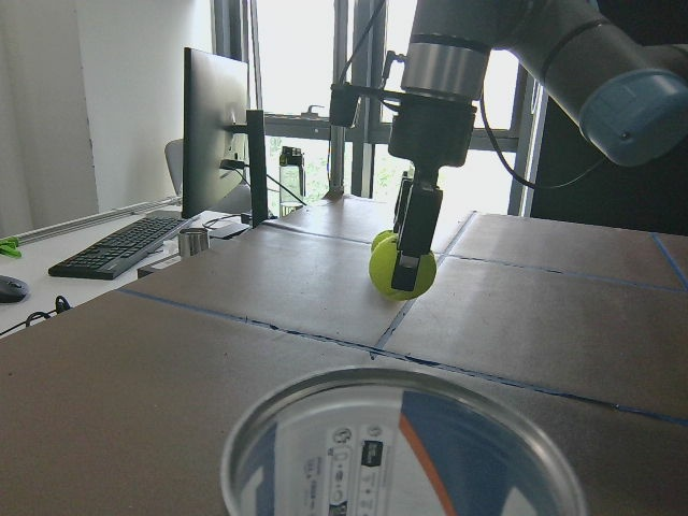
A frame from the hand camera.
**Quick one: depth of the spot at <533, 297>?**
755 millimeters

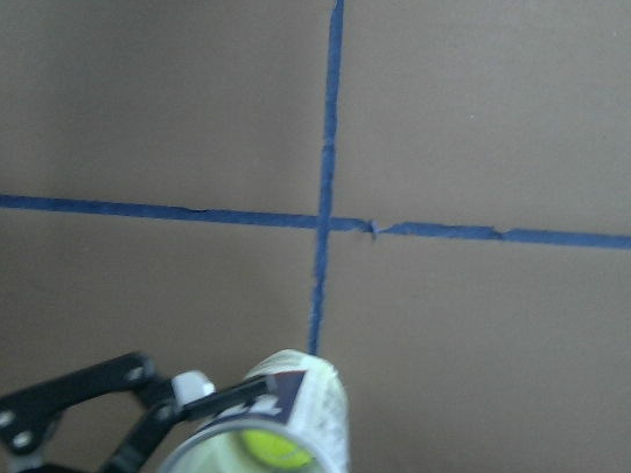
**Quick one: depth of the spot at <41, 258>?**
408 millimeters

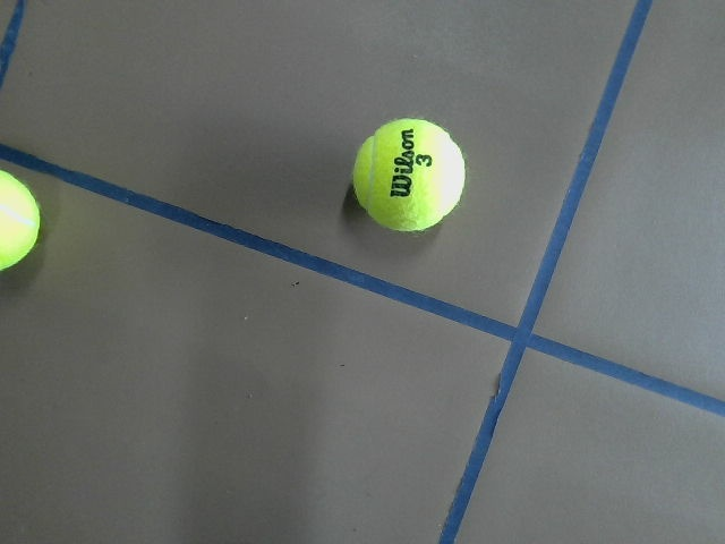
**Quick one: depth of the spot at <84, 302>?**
362 millimeters

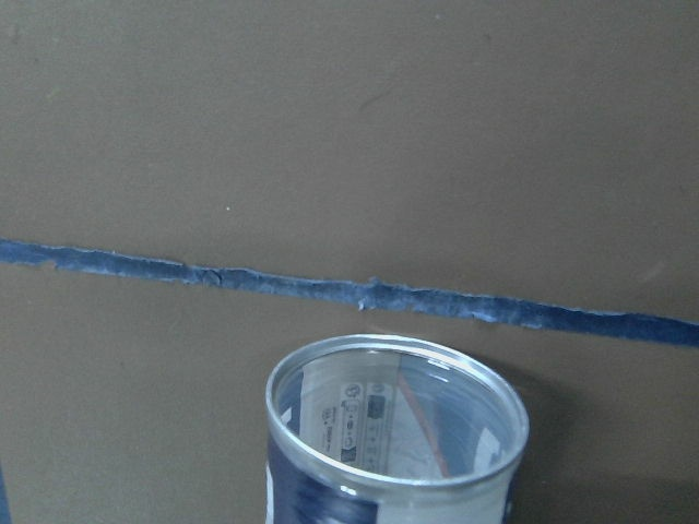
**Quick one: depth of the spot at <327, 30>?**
159 millimeters

